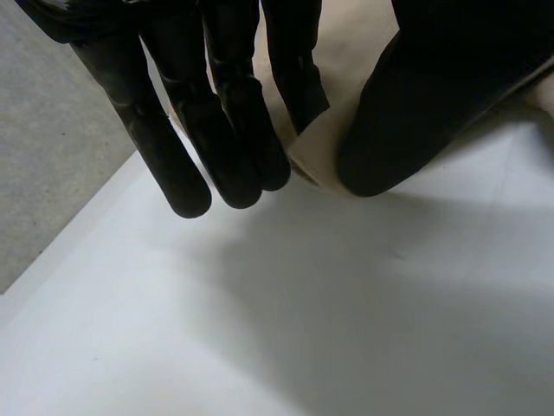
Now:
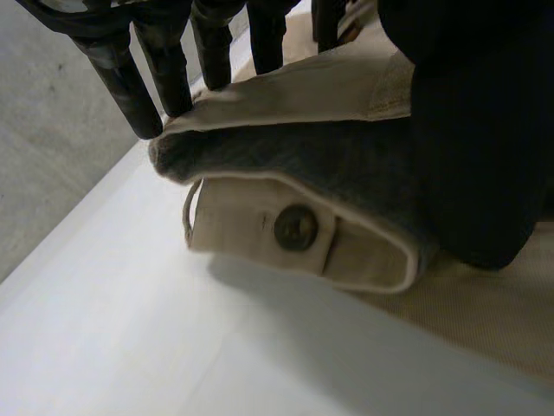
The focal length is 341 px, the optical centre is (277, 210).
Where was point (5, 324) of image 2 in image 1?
[97, 238]
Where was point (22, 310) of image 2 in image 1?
[114, 222]
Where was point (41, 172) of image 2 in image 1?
[101, 112]
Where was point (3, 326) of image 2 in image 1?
[95, 240]
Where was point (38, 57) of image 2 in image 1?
out of view
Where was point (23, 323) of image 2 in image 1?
[126, 225]
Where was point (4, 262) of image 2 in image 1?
[66, 206]
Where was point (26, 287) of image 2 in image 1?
[107, 210]
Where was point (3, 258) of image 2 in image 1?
[64, 202]
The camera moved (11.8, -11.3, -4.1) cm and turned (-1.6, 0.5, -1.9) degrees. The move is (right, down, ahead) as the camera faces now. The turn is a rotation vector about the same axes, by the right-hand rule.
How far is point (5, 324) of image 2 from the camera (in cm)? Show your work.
Match in image 1: (97, 238)
Lens distortion: small
Without the rotation = (97, 238) rotated by (1.6, -0.5, 1.9) degrees = (93, 222)
Parallax in y = 222 - 324 = -102 px
Pixels from centre = 222 - 210 = 12 px
Depth = (focal length · move down - pixels from centre · move ahead) / parallax = (341 · (-11.3) - 12 · (-4.1)) / (-102) = (-3853.3 - (-49.2)) / (-102) = -3804.1 / (-102) = 37.3 cm
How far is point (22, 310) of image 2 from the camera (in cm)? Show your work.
Match in image 1: (114, 222)
Lens distortion: small
Without the rotation = (114, 222) rotated by (1.6, -0.5, 1.9) degrees = (110, 207)
Parallax in y = 207 - 310 = -103 px
Pixels from centre = 207 - 210 = -3 px
Depth = (focal length · move down - pixels from centre · move ahead) / parallax = (341 · (-11.3) - (-3) · (-4.1)) / (-103) = (-3853.3 - 12.3) / (-103) = -3865.6 / (-103) = 37.5 cm
